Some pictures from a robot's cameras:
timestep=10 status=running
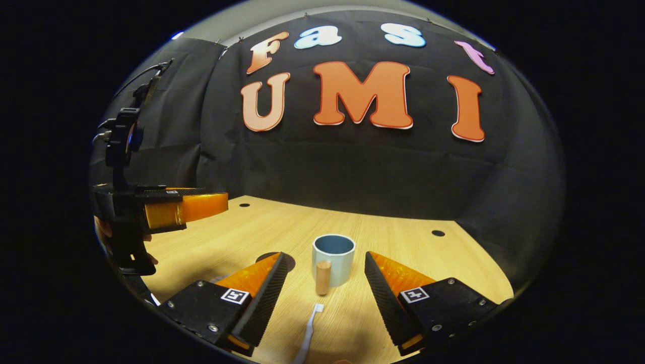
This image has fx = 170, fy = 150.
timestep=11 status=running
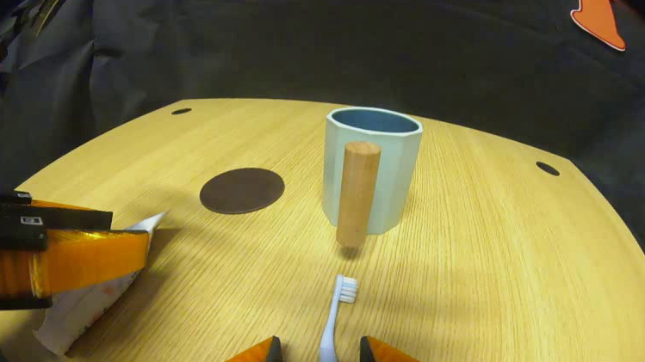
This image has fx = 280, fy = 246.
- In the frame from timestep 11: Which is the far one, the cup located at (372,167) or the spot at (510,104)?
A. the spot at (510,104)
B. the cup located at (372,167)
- A. the spot at (510,104)
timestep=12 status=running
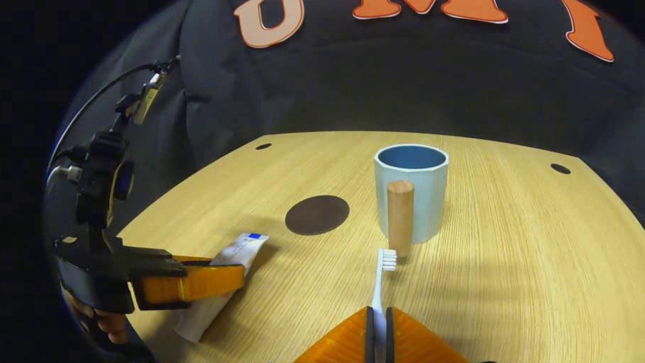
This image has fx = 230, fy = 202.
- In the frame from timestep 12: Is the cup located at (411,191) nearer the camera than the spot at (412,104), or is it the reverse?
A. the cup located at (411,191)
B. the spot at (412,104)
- A. the cup located at (411,191)
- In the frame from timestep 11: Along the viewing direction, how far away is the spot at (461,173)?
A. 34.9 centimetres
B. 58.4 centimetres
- A. 34.9 centimetres
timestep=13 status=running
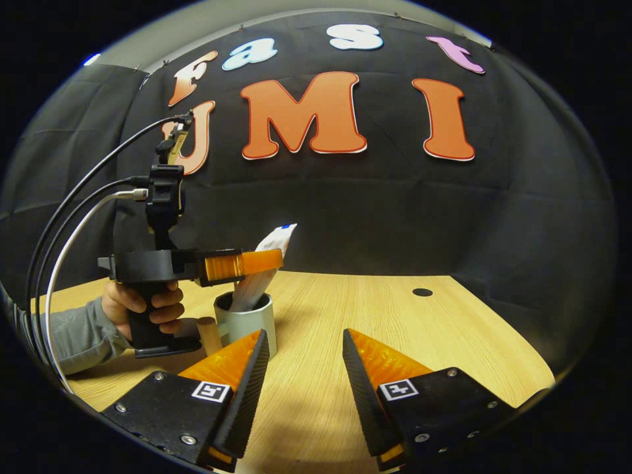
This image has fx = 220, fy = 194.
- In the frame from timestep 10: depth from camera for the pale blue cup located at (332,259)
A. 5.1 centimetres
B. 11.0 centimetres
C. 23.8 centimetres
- C. 23.8 centimetres
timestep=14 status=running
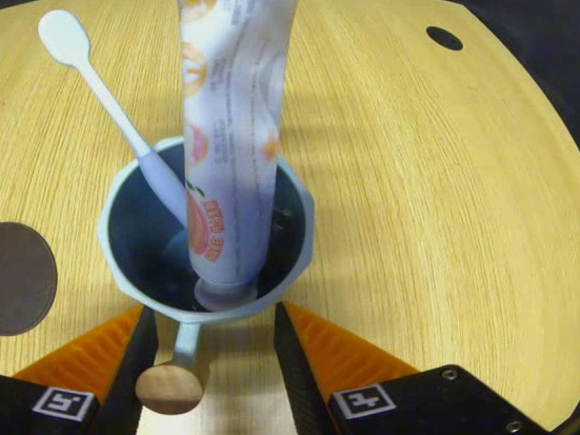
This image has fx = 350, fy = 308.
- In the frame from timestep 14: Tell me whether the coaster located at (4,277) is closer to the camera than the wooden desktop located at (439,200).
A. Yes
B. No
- A. Yes
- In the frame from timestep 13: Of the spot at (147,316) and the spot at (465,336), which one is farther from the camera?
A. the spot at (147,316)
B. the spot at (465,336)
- B. the spot at (465,336)
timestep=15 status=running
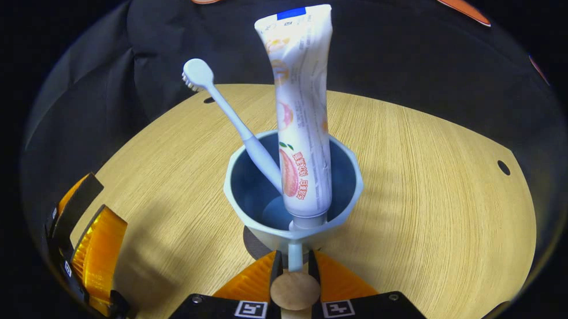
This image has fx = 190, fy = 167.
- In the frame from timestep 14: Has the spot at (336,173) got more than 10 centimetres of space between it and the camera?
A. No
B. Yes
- B. Yes
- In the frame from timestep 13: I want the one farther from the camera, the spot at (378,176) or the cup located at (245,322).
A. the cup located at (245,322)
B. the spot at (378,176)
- B. the spot at (378,176)
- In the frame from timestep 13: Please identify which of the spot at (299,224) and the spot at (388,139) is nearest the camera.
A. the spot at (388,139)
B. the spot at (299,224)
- A. the spot at (388,139)
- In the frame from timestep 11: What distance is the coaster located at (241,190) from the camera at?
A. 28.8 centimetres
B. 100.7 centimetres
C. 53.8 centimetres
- A. 28.8 centimetres
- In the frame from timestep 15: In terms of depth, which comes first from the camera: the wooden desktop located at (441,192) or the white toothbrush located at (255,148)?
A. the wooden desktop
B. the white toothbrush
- B. the white toothbrush
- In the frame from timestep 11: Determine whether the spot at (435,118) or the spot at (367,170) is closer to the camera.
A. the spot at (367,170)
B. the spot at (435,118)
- A. the spot at (367,170)
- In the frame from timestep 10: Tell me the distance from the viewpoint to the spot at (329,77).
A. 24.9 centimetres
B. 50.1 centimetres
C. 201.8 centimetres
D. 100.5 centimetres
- B. 50.1 centimetres
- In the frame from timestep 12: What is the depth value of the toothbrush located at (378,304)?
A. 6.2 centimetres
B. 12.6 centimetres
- B. 12.6 centimetres
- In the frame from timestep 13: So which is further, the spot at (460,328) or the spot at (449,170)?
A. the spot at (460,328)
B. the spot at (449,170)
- B. the spot at (449,170)
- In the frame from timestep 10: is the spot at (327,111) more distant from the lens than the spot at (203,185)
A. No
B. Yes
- A. No
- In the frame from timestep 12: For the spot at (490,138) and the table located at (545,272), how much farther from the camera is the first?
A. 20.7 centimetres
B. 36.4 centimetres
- B. 36.4 centimetres
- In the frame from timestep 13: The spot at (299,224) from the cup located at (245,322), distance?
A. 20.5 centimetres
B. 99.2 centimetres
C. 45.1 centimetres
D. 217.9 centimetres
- C. 45.1 centimetres
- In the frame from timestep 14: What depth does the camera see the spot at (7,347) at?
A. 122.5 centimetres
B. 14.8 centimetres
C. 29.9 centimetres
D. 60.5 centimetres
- B. 14.8 centimetres
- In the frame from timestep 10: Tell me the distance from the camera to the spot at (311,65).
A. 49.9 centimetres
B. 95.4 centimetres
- A. 49.9 centimetres
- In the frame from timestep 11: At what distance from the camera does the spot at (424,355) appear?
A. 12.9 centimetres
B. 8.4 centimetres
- A. 12.9 centimetres
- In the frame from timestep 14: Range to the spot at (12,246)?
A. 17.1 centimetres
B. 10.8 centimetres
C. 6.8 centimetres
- A. 17.1 centimetres
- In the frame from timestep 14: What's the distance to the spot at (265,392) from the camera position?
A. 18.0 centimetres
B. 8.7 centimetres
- A. 18.0 centimetres
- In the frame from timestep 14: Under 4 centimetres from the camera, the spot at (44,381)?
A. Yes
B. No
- B. No
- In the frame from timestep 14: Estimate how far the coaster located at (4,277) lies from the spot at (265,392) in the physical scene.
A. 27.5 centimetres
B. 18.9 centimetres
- B. 18.9 centimetres
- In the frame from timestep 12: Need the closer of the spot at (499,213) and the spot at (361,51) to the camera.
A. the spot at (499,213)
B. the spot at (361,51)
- A. the spot at (499,213)
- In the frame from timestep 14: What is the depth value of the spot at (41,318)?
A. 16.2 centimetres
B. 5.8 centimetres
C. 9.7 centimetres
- A. 16.2 centimetres
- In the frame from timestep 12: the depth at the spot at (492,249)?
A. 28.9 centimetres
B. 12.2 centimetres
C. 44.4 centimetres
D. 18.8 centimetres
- D. 18.8 centimetres
